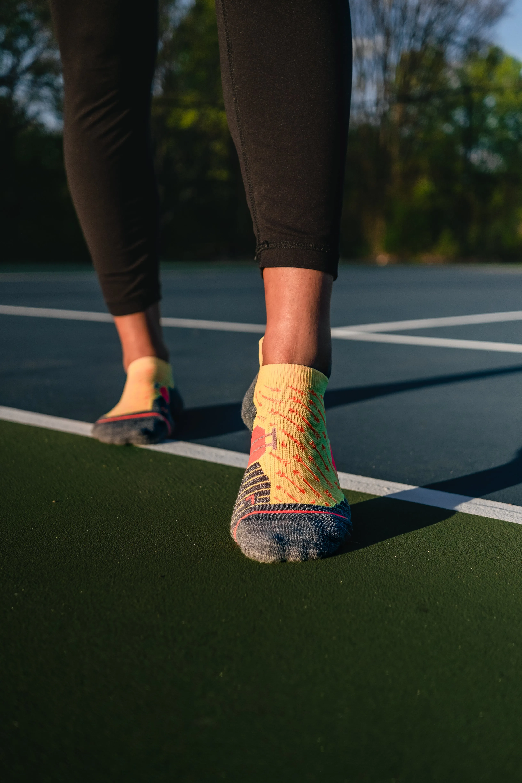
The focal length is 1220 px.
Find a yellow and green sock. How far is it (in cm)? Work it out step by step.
Location: (290, 472)
Opposite edges: (290, 364), (290, 560)
Size in the image = 560 - 364 = 196 px
Actual size: about 16.0 cm
Distance from the camera = focal length * actual size / size in the image = 1220 * 16.0 / 196 = 99.6 cm
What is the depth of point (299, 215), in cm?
100.8
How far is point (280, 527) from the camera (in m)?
0.95
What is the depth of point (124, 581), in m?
0.90
